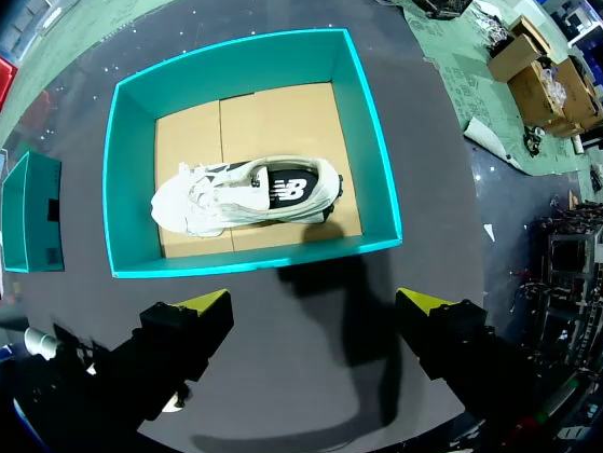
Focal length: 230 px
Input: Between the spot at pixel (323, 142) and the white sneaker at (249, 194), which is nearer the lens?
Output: The white sneaker at (249, 194) sits closer.
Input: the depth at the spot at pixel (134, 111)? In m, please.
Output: 0.281 meters.
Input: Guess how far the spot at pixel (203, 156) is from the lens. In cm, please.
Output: 36.0 centimeters or so.
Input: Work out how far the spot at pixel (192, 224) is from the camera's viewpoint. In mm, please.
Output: The depth is 290 millimeters.
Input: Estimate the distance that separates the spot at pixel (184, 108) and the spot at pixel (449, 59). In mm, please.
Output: I get 1912 millimeters.
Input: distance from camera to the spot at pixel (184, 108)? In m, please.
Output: Roughly 0.353 meters.
